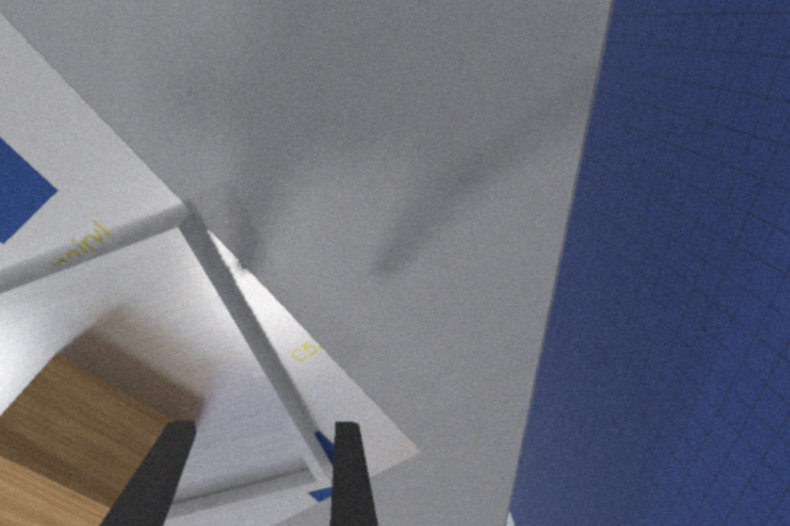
[INFO] the block horizontal side vs hand: Left
[INFO] the block offset from the gripper tips along pointing direction: 1 centimetre
[INFO] tool tip to the spot at (729, 365): 30 centimetres
[INFO] the spot at (296, 438) fingertip range: 6 centimetres
[INFO] the spot at (401, 170) lateral offset from the jaws: Right by 4 centimetres
